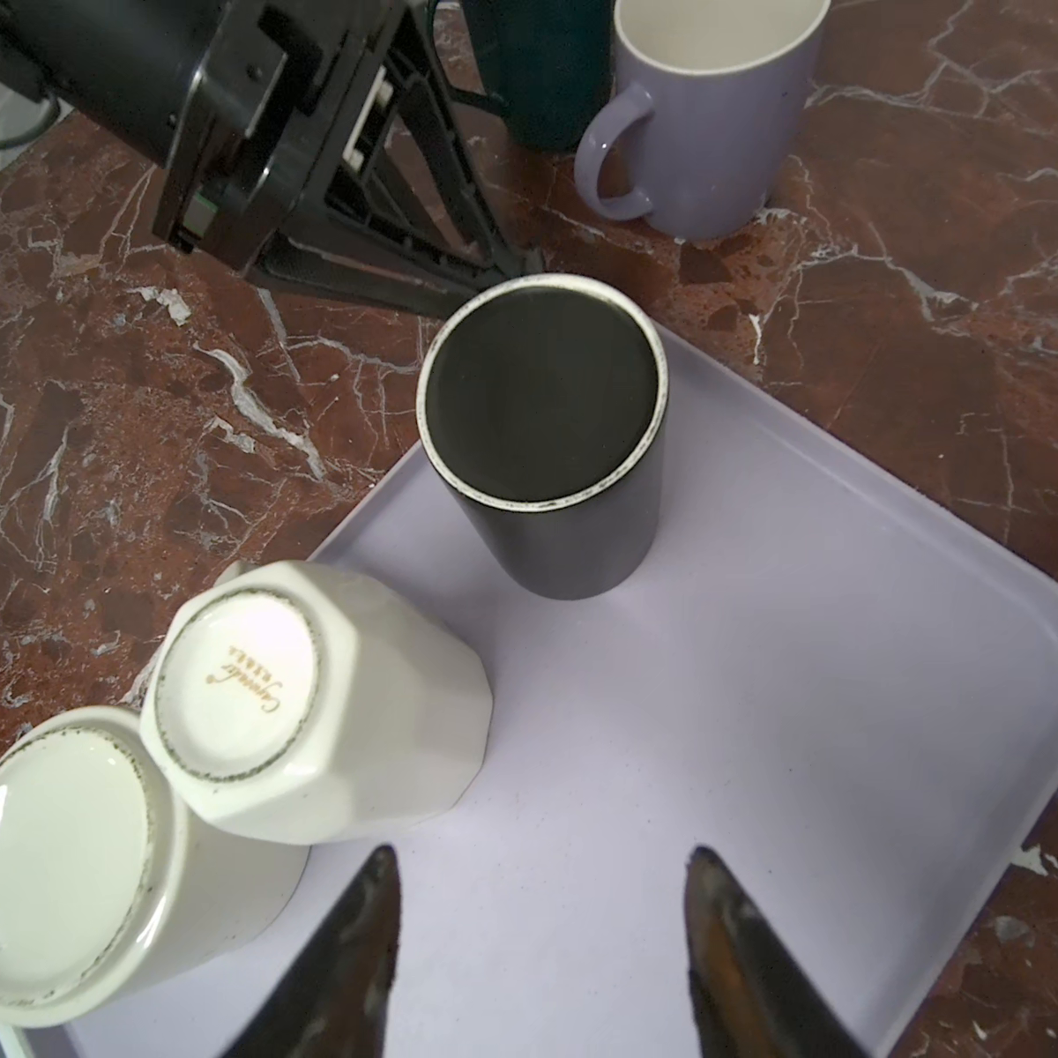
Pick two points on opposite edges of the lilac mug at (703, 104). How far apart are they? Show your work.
True span ≈ 8.3 cm
Edge pixels: (616, 82), (796, 129)
Span in pixels = sqrt((796 - 616)^2 + (129 - 82)^2) = 186 px
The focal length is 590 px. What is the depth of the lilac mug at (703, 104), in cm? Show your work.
Distance from the camera = focal length * true span / span in pixels = 590 * 8.3 / 186 = 26.3 cm
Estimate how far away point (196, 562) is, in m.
0.301
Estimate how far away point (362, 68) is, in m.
0.153
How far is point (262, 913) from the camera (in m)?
0.224
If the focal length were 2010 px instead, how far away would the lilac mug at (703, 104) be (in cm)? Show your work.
Distance from the camera = focal length * true span / span in pixels = 2010 * 8.3 / 186 = 89.7 cm
